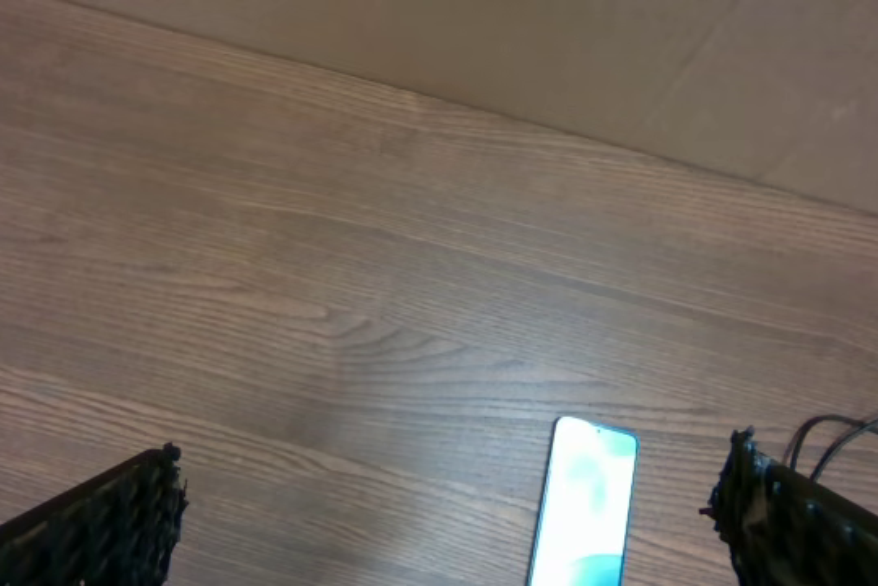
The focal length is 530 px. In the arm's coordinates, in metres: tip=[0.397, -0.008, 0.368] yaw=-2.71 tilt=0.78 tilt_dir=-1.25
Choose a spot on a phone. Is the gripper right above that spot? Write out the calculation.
Phone: pixel (587, 505)
Where the gripper would land: (381, 469)
Error right in the picture ~ 0.177 m
Error up in the picture ~ -0.029 m
Picture right, in the arm's axes = (cos(yaw), sin(yaw)) = (cos(-2.71), sin(-2.71)) = (-0.908, -0.418)
Picture up, in the arm's axes = (-sin(yaw), cos(yaw)) = (0.418, -0.908)
Move = error right * picture right + error up * picture up = 0.177 * (-0.908, -0.418) + (-0.029) * (0.418, -0.908) = (-0.173, -0.048) m
Target = tip + move = (0.397, -0.008) + (-0.173, -0.048) = (0.224, -0.056) m
Length of the move = sqrt((-0.173)**2 + (-0.048)**2) = 0.180 m
Lined up (within 0.02 m)? 0.180 >= 0.02, so no
